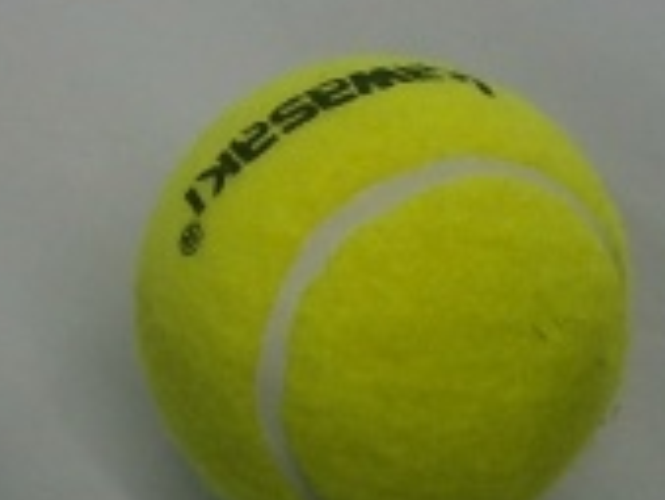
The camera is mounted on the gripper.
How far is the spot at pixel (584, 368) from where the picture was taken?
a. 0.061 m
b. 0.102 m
b.
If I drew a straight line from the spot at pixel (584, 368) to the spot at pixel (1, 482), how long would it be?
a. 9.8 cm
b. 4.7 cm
a.
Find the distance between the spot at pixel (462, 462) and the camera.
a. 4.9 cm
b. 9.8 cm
b.
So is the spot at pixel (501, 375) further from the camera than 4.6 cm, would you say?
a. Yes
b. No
a.
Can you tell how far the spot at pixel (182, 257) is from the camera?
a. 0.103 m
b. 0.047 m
a.
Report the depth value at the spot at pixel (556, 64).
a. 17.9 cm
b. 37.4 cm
a.
